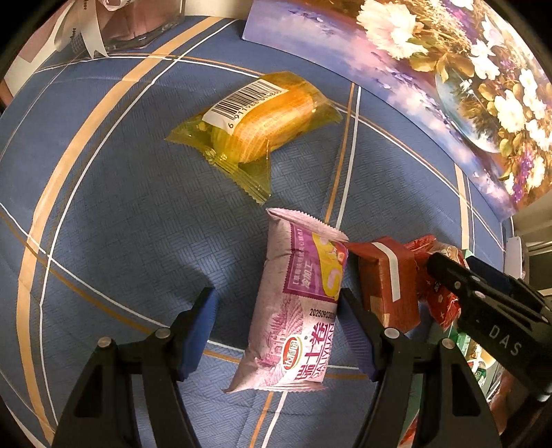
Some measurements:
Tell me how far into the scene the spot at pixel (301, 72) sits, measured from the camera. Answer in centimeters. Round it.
18 cm
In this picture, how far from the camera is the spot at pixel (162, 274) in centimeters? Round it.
12 cm
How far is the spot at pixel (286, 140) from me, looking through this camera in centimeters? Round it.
14 cm
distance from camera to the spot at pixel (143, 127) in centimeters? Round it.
13 cm
